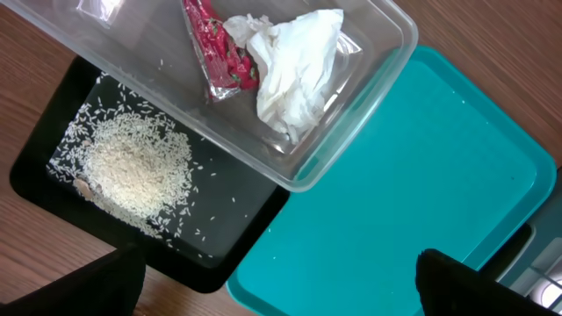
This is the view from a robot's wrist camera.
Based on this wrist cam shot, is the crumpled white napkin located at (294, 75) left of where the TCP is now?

nope

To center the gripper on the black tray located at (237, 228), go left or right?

left

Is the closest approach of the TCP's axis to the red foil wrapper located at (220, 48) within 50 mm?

nope

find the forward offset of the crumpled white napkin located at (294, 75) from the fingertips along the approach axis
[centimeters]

23.9 cm

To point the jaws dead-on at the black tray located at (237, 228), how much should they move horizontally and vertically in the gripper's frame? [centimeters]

left: 6.0 cm, then down: 18.2 cm

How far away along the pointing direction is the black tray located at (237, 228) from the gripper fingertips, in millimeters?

234 mm

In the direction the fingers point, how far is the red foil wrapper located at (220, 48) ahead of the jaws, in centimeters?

24.9 cm

